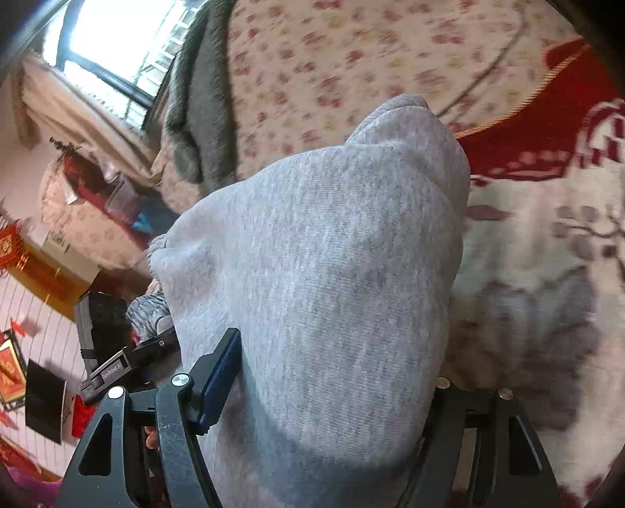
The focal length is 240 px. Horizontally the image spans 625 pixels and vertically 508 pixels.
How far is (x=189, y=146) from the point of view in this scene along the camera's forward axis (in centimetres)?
56.2

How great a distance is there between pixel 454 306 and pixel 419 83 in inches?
13.32

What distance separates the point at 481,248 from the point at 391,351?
0.182 metres

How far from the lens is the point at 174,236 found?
170mm

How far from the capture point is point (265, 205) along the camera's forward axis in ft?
0.324

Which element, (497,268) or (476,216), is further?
(476,216)

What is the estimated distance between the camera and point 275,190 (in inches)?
3.76

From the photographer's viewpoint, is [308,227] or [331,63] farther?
[331,63]

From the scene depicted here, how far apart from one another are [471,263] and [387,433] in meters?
0.178

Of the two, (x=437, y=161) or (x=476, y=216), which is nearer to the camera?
(x=437, y=161)

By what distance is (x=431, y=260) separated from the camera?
0.078 meters

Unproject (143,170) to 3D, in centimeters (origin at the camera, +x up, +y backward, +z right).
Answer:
(47.2, -87.6, -79.1)

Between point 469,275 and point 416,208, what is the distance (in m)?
0.143

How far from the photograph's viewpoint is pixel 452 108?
0.831 feet

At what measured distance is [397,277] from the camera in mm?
72

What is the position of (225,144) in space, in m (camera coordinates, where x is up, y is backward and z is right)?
(0.327, -0.539, -0.219)

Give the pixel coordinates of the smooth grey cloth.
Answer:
[320,254]

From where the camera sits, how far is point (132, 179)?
0.913m
